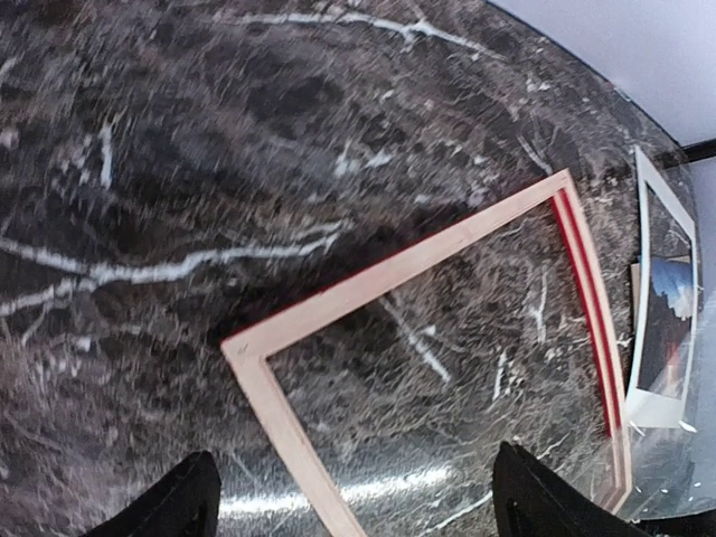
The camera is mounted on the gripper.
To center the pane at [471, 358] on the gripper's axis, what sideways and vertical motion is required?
right 90 millimeters, down 87 millimeters
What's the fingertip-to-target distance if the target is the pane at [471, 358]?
206 millimeters
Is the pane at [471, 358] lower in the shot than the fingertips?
no
